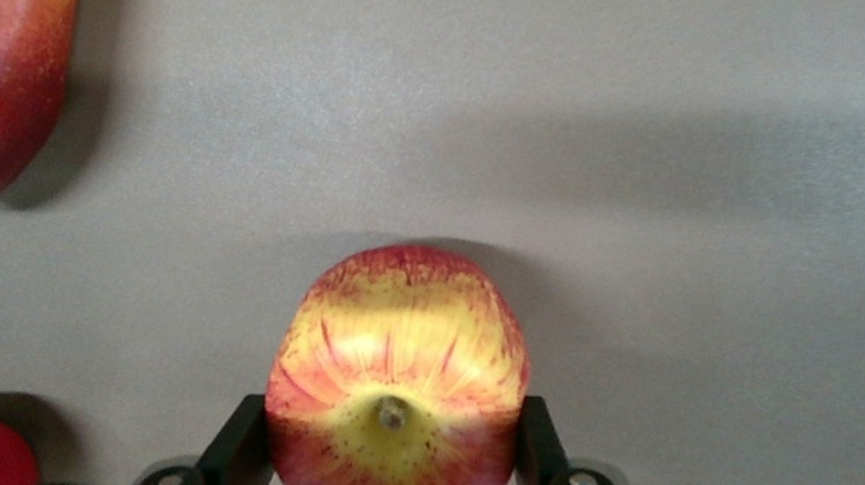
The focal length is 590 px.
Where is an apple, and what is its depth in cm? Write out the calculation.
Location: (399, 376)
Edges: (272, 373), (517, 414)
Span in pixels = √((517 − 272)² + (414 − 373)²) = 248 px
Physical span ≈ 5.9 cm
Depth = focal length × physical span / span in pixels = 590 × 5.9 / 248 = 14.0 cm
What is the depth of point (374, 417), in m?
0.138
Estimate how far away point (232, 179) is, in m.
0.205
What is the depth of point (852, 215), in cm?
17.8
